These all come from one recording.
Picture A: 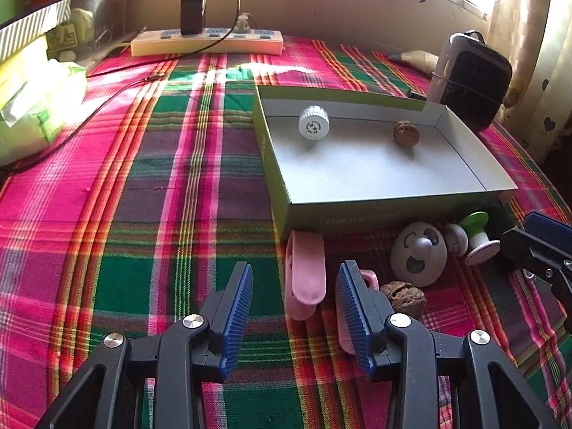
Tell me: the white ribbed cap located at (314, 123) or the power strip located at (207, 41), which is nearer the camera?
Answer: the white ribbed cap
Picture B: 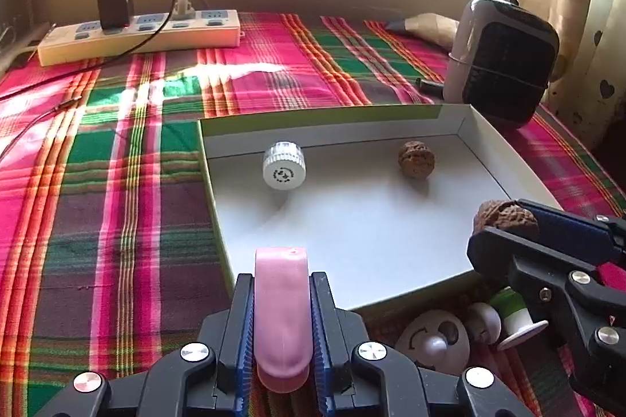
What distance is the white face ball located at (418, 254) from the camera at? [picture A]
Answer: 15.7 centimeters
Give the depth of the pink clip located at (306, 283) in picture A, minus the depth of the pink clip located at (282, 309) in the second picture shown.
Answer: 2.7 centimeters
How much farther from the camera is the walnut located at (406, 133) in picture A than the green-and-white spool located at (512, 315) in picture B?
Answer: 9.7 centimeters
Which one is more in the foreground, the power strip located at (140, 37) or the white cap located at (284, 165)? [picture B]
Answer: the white cap
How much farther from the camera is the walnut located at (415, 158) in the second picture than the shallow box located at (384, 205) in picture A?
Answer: 7.7 centimeters
